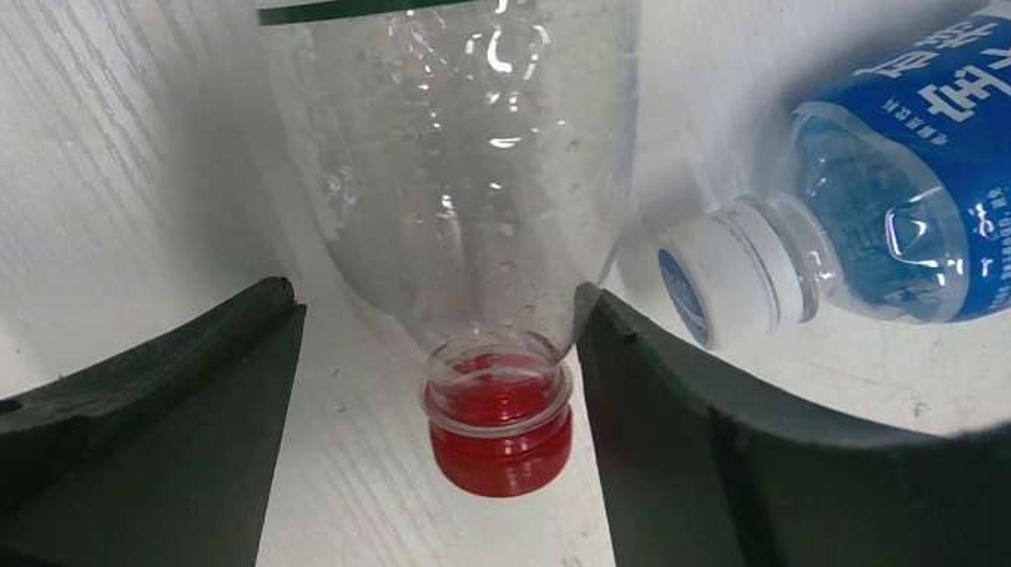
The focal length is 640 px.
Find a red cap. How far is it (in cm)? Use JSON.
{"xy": [498, 464], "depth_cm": 12.3}
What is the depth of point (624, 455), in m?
0.101
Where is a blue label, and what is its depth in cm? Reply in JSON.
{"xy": [973, 98], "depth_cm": 12.8}
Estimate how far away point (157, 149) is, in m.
0.138
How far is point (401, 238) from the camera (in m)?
0.120
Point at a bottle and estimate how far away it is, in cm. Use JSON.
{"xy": [912, 223], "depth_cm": 12.9}
